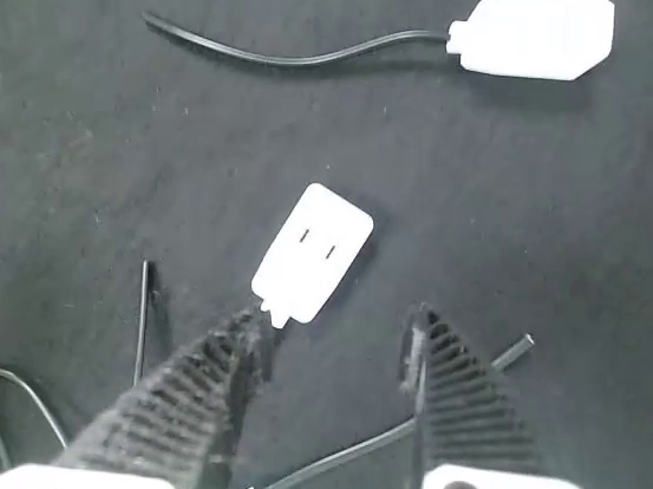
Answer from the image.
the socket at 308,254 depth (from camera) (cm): 21
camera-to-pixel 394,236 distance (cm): 23
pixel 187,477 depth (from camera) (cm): 8
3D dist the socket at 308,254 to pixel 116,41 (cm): 12
